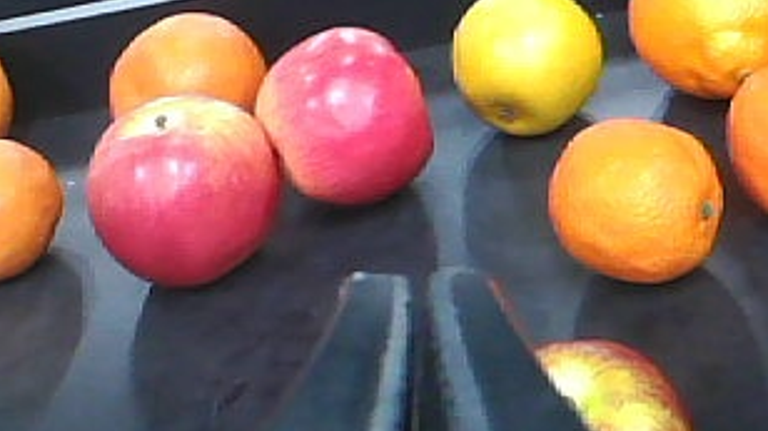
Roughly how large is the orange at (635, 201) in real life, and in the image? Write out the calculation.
Real size ≈ 7.4 cm
Edges: (549, 201), (721, 201)
Apparent size = 721 − 549 = 172 px
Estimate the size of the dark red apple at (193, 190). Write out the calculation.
Real size ≈ 9.3 cm
Edges: (88, 190), (280, 190)
Apparent size = 280 − 88 = 192 px
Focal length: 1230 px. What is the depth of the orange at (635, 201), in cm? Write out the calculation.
Distance from the camera = focal length × real size ÷ apparent size = 1230 × 7.4 ÷ 172 = 52.9 cm
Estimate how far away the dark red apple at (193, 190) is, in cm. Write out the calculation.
Distance from the camera = focal length × real size ÷ apparent size = 1230 × 9.3 ÷ 192 = 59.6 cm
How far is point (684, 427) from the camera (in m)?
0.388
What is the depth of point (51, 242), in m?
0.683
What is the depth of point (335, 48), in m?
0.636
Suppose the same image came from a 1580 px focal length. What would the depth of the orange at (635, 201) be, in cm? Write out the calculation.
Distance from the camera = focal length × real size ÷ apparent size = 1580 × 7.4 ÷ 172 = 68.0 cm
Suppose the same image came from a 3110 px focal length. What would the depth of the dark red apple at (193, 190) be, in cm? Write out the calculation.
Distance from the camera = focal length × real size ÷ apparent size = 3110 × 9.3 ÷ 192 = 150.6 cm
